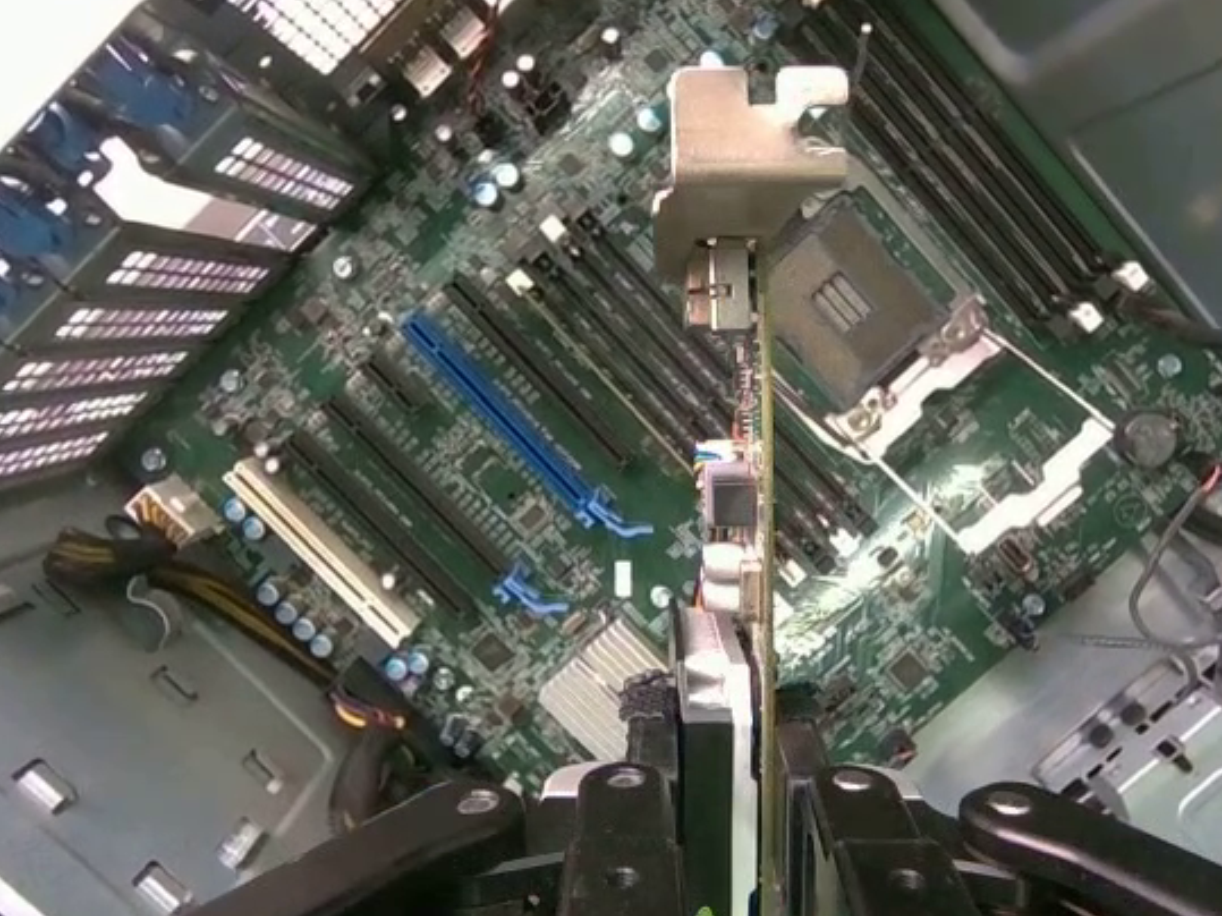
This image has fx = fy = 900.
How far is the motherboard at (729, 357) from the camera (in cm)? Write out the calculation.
Real size ≈ 30.4 cm
Opposite edges: (399, 683), (998, 93)
Size in the image = √((998 - 399)² + (683 - 93)²) = 841 px
Depth = focal length × real size / size in the image = 900 × 30.4 / 841 = 32.5 cm
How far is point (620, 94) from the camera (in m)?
0.309
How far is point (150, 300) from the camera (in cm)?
25.2
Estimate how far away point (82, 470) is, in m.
0.313
